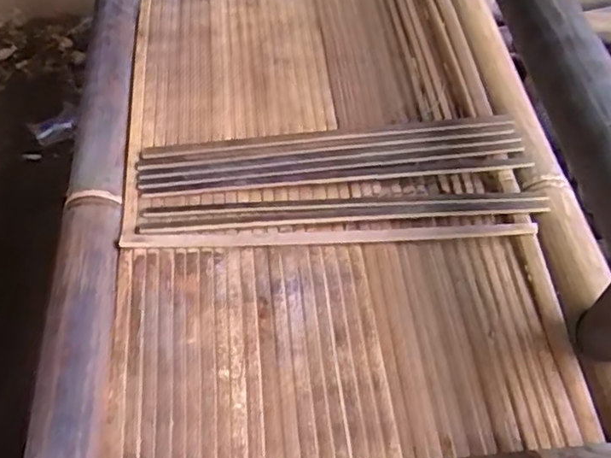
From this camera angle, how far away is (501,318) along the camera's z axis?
0.633 meters

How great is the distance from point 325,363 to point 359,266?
114mm

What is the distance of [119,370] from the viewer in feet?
1.945

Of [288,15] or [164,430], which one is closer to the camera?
[164,430]

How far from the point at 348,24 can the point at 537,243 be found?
0.424m

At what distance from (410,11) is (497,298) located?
1.576 ft

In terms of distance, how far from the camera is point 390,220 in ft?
2.235

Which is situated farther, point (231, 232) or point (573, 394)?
point (231, 232)

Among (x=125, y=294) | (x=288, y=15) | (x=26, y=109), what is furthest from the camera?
(x=26, y=109)

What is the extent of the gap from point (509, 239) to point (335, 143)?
22.7 centimetres

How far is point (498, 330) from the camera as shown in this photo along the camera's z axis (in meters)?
0.626

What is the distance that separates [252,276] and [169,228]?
0.108 metres

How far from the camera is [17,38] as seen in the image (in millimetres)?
1371

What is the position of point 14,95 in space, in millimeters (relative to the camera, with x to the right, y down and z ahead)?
(-563, -259, 1240)

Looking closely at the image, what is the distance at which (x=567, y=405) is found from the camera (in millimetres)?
580

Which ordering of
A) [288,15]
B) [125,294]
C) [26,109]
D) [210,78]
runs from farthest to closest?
[26,109] > [288,15] > [210,78] > [125,294]

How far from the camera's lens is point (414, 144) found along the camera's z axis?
0.738 meters

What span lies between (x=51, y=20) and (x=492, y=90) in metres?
1.055

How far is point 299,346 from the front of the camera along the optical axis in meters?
0.610

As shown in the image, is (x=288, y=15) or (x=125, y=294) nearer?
(x=125, y=294)

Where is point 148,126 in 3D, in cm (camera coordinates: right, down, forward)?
(-19.0, -12.3, 76.7)

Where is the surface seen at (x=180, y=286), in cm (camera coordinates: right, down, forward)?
(-12.8, 5.9, 64.6)

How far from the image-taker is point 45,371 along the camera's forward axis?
57.5 centimetres
